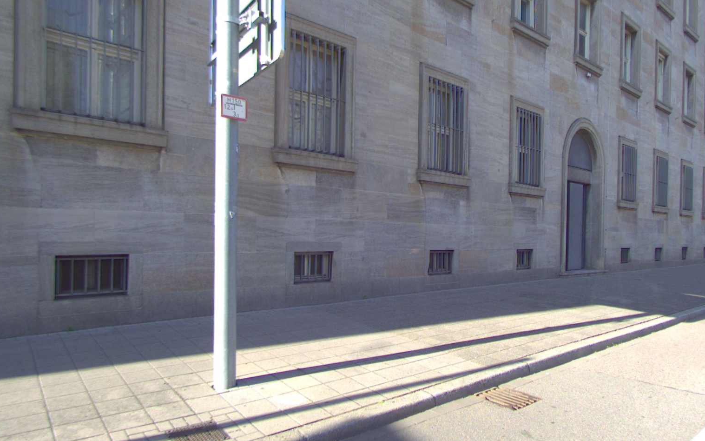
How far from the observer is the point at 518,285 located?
11.0m

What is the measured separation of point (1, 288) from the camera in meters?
5.53

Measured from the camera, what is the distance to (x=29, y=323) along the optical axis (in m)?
5.64

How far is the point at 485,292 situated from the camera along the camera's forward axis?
386 inches

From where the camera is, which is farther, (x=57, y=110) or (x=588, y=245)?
(x=588, y=245)

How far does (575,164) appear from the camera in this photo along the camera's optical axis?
1431 cm

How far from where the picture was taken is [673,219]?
19.0 metres

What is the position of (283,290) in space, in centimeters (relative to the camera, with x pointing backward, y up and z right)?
(-772, -111, -114)

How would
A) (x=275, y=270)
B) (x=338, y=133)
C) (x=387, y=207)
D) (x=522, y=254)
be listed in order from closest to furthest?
(x=275, y=270) < (x=338, y=133) < (x=387, y=207) < (x=522, y=254)

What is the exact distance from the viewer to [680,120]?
1948 cm

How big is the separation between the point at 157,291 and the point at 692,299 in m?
10.9

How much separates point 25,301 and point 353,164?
5198 millimetres

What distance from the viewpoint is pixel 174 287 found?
21.9ft

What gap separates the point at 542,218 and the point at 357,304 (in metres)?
7.14

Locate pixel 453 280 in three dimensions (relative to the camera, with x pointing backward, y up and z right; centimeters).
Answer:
(-1027, -130, 229)

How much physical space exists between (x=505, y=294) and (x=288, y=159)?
5309mm

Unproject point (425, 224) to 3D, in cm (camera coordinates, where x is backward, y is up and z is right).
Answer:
(-978, -8, 157)

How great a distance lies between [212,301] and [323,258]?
6.92ft

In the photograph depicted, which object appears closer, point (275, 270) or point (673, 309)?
point (275, 270)

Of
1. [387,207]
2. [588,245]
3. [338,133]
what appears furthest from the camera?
[588,245]

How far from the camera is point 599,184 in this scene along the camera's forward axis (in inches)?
592

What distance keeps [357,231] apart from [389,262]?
1.01 m
